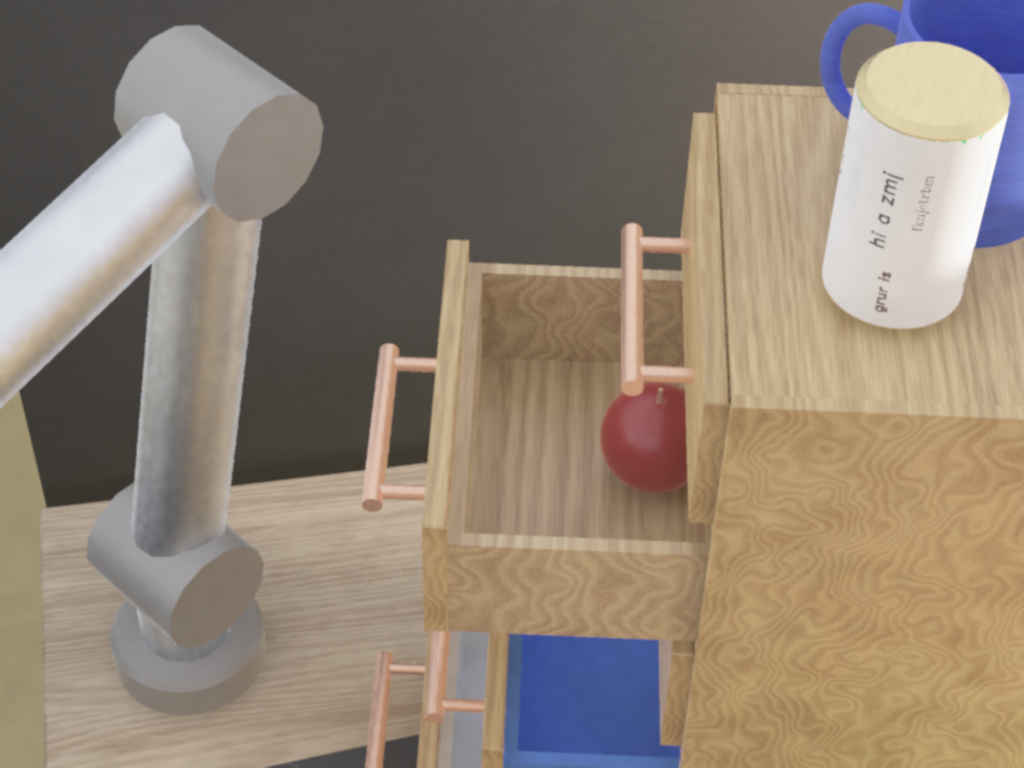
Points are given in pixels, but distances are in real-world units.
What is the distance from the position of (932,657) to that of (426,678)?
0.370 metres

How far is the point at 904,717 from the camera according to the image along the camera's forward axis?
42.39 inches

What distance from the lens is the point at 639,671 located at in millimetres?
1277

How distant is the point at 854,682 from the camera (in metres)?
1.055

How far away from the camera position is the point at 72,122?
1368mm

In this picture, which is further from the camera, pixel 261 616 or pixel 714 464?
pixel 261 616

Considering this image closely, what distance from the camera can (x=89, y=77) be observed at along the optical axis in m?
1.343

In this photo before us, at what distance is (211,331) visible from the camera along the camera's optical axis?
118.5cm

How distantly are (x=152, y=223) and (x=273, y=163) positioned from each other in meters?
0.077

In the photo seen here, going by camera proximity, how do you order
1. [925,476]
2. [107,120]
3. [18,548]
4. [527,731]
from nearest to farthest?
1. [925,476]
2. [527,731]
3. [107,120]
4. [18,548]

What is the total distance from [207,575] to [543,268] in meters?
0.319

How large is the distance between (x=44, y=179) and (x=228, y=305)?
0.288 metres

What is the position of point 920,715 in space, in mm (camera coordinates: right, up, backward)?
(217, -176, -1075)

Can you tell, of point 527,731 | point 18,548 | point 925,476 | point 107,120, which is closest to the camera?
point 925,476

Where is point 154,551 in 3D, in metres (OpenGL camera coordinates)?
(-0.228, -0.107, -1.291)

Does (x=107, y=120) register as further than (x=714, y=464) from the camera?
Yes

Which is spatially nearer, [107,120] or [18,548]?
[107,120]

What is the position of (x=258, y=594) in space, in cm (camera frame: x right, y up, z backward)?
(-18.2, -15.1, -144.9)

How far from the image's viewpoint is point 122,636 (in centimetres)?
137.9

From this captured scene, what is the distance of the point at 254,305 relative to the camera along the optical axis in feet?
4.988

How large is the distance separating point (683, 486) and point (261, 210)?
0.282 m

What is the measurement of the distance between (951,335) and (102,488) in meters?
0.888

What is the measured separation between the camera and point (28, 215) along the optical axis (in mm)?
1420
